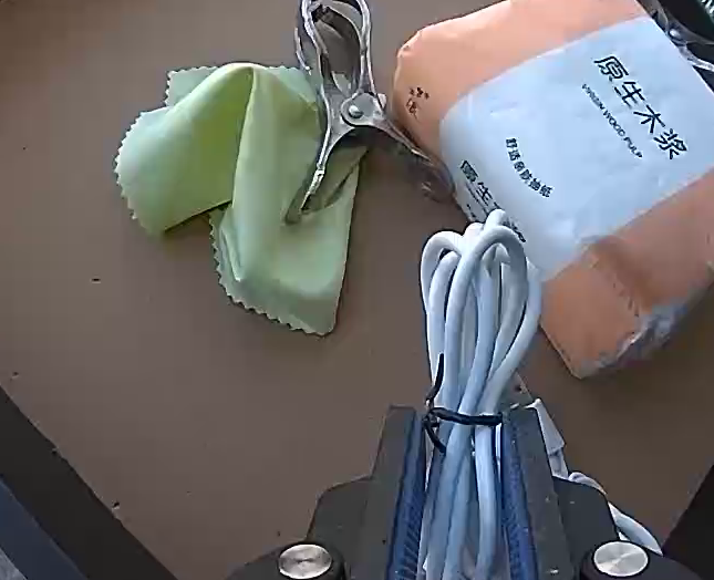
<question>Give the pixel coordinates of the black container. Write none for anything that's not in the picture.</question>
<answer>none</answer>
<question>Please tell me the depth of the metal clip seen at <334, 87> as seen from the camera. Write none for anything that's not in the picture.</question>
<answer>210 mm</answer>
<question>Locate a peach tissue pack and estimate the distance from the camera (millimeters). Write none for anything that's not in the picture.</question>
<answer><592, 176>, 174 mm</answer>
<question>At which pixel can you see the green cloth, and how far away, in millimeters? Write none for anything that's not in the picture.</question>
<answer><244, 187>, 187 mm</answer>
